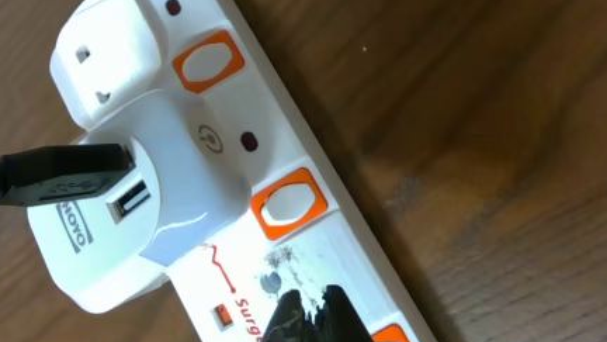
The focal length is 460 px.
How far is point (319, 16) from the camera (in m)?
0.159
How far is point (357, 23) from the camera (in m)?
0.154
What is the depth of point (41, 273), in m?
0.216
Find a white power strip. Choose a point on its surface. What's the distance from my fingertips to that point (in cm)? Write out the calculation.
Where the fingertips would meet: pixel (298, 325), depth ≈ 9.5 cm
White power strip: pixel (229, 217), depth ≈ 12.4 cm
Ahead = object depth - fingertip depth = 12.4 - 9.5 = 2.9 cm
Right of the fingertips ≈ -1.9 cm
Down from the fingertips ≈ -1.9 cm
Total distance = √(ahead² + right² + down²) = √(2.9² + (-1.9)² + (-1.9)²) = 4.0 cm
